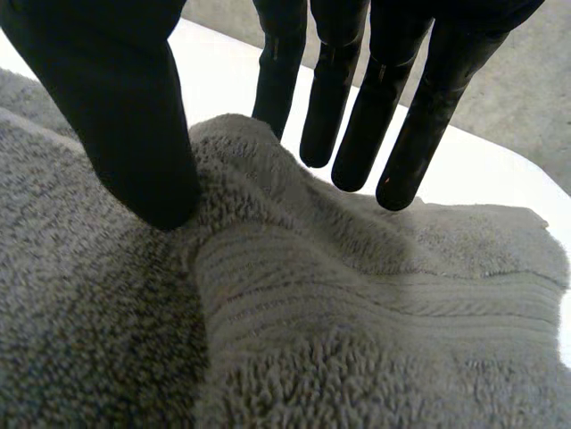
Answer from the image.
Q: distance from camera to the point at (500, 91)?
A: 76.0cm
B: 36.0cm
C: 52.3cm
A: C
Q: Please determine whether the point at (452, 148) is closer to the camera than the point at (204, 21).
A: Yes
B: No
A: A
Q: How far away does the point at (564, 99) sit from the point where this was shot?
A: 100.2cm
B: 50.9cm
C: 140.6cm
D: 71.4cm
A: B
